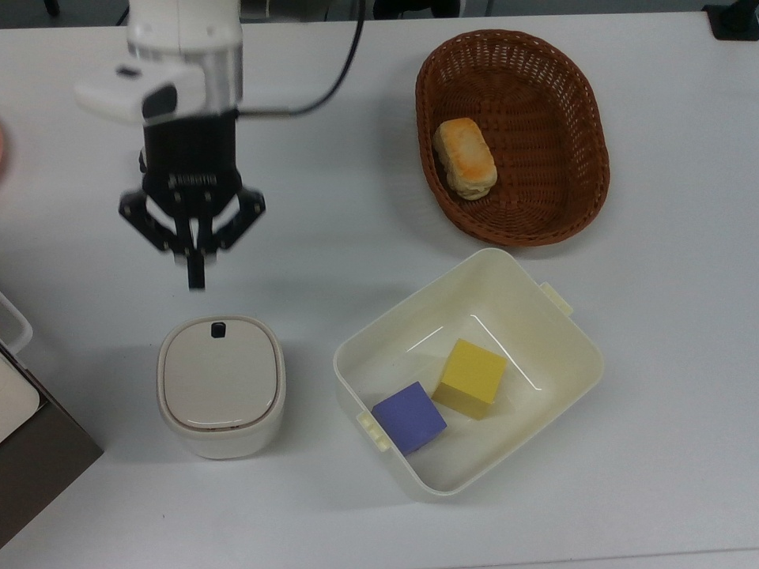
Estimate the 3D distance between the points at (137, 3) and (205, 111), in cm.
9.1
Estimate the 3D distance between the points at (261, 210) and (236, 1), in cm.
17.3
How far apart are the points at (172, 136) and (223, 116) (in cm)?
4.4
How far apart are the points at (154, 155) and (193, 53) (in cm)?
9.4
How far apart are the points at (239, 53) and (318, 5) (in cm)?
9.7
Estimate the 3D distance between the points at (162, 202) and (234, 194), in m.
0.06
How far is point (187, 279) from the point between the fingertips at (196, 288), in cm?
1.8
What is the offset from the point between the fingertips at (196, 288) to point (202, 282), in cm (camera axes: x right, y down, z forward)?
0.8, -0.6, -1.5
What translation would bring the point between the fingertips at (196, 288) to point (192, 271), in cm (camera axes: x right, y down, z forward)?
0.0, -1.6, -2.2
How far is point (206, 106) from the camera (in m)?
0.54
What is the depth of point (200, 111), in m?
0.55
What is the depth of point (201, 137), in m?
0.55
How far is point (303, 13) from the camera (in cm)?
60.5
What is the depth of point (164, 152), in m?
0.56
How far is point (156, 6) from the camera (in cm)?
50.0
